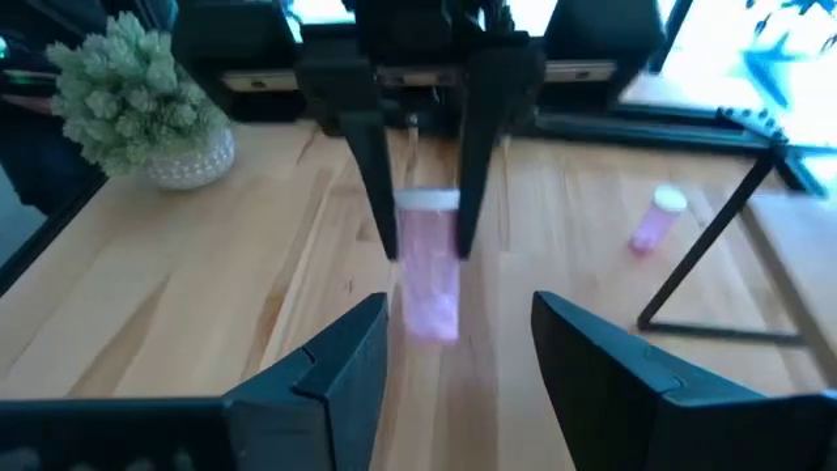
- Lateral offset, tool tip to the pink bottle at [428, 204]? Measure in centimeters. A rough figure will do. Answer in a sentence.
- Taken left-right from the claw, the pink bottle at [428, 204] is located 1 cm to the left.
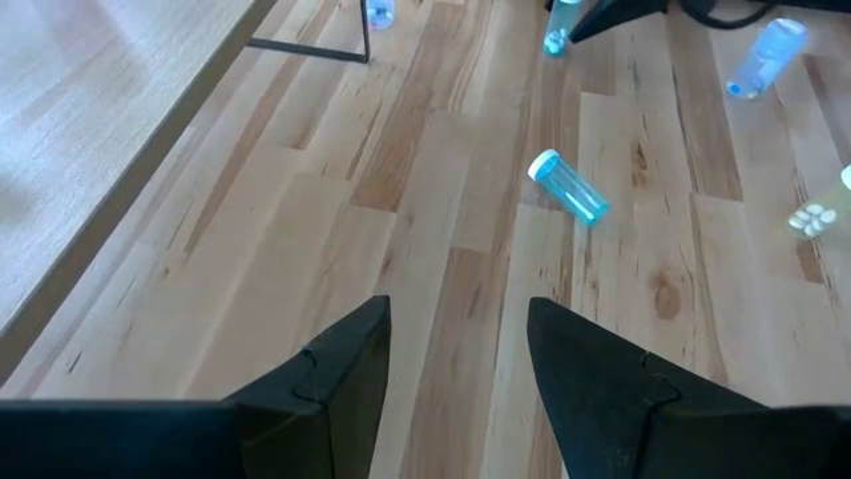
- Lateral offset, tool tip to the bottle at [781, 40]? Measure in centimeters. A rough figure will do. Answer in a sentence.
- Taken left-right from the claw, the bottle at [781, 40] is located 29 cm to the right.
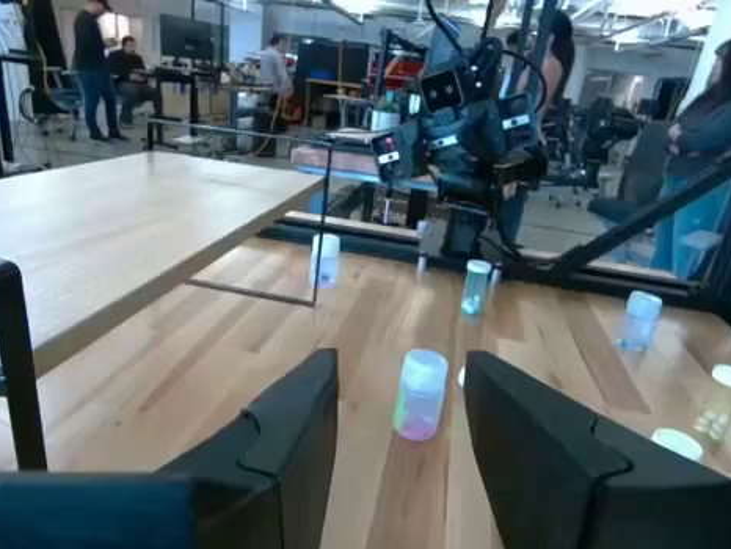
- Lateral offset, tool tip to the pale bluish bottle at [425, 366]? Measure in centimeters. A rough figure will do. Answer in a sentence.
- Taken left-right from the claw, the pale bluish bottle at [425, 366] is located 3 cm to the right.
